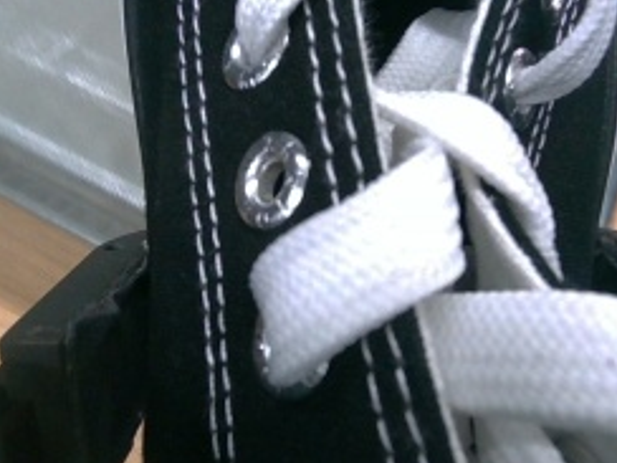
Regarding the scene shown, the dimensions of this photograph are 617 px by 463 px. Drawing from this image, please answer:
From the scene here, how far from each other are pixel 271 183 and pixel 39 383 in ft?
0.120

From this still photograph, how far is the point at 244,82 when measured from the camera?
0.066 meters

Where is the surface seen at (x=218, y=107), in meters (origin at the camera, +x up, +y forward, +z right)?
(0.015, 0.067, -0.011)

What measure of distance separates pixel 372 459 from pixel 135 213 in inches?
13.51

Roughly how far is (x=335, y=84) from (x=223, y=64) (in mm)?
15

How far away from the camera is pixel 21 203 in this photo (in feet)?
1.228

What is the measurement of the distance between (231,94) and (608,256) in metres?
0.061

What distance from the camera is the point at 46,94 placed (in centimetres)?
39.3

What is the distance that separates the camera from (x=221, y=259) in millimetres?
66

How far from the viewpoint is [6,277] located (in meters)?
0.361

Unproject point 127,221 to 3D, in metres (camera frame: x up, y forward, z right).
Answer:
(0.007, 0.372, -0.120)

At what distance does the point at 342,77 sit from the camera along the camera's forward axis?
0.199ft

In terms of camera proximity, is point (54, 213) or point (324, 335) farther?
point (54, 213)

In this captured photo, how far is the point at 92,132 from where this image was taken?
389 mm

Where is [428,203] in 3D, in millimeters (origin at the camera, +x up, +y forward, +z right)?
(3, 57, 13)

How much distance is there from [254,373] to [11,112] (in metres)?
0.399

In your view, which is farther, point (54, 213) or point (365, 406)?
point (54, 213)

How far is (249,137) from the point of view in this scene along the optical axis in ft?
0.214

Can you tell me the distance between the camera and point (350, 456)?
57 mm
